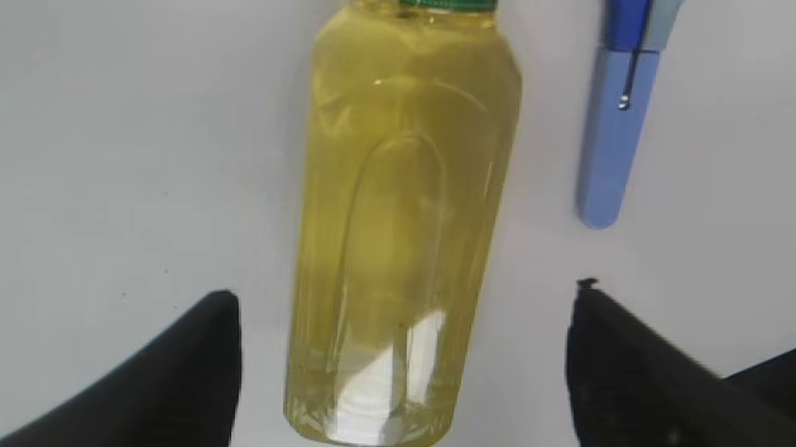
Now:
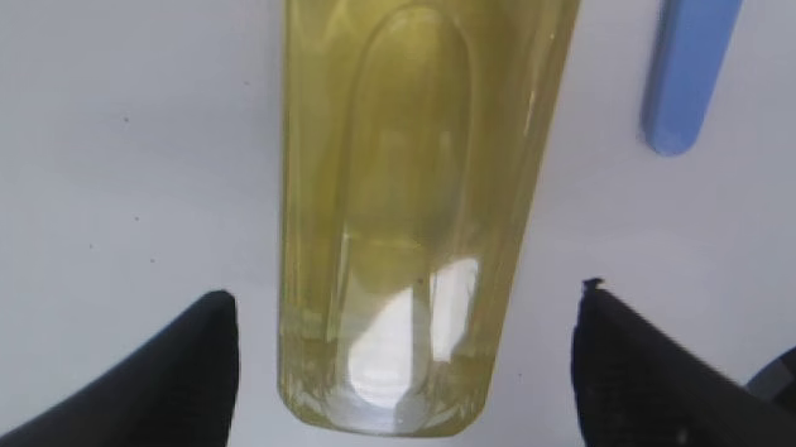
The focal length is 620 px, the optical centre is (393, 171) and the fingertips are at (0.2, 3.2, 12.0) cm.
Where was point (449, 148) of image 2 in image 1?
[424, 229]
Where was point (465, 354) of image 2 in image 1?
[435, 384]
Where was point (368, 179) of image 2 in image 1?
[363, 250]
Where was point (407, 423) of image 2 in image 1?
[388, 438]
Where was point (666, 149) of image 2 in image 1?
[595, 224]
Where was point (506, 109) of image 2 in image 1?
[464, 198]
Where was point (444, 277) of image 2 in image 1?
[419, 323]
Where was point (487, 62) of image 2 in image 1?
[450, 166]
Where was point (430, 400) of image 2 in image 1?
[406, 421]
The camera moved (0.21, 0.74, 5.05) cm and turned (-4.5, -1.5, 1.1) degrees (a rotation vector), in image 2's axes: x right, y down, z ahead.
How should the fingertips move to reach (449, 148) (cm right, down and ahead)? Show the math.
Match in image 1: (424, 229)
Lens distortion: small
Corrected for the turn = (424, 229) rotated by (4.5, 1.5, -1.1) degrees = (441, 179)
Shift in y = 179 - 148 = 31 px
Pixels from centre = 179 - 171 = 8 px
Depth = (focal length * move down - pixels from centre * move ahead) / shift = (620 * 0.74 - 8 * 5.05) / 31 = (458.8 - 40.4) / 31 = 418.4 / 31 = 13.5 cm
Right of the camera = (x - centre x) * depth / focal length = (449 - 393) * 13.5 / 620 = 1.2 cm
Down from the camera = (y - centre y) * depth / focal length = (148 - 171) * 13.5 / 620 = -0.5 cm
Offset = (right, down, depth) - fingertips = (1.2, -0.5, 13.5) - (0.2, 3.2, 12.0) = (1.0, -3.7, 1.5) cm
If I closed now, would that point be between the fingertips? no
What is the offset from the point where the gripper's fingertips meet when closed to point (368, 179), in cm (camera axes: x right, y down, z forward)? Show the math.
Match in image 1: (363, 250)
Lens distortion: small
Corrected for the turn = (363, 250) rotated by (4.5, 1.5, -1.1) degrees = (380, 201)
Shift in y = 201 - 179 = 22 px
Pixels from centre = 201 - 171 = 30 px
Depth = (focal length * move down - pixels from centre * move ahead) / shift = (620 * 0.74 - 30 * 5.05) / 22 = (458.8 - 151.5) / 22 = 307.3 / 22 = 14.0 cm
Right of the camera = (x - centre x) * depth / focal length = (368 - 393) * 14.0 / 620 = -0.6 cm
Down from the camera = (y - centre y) * depth / focal length = (179 - 171) * 14.0 / 620 = 0.2 cm
Offset = (right, down, depth) - fingertips = (-0.6, 0.2, 14.0) - (0.2, 3.2, 12.0) = (-0.8, -3.0, 2.0) cm
If I closed now, would that point be between the fingertips? no
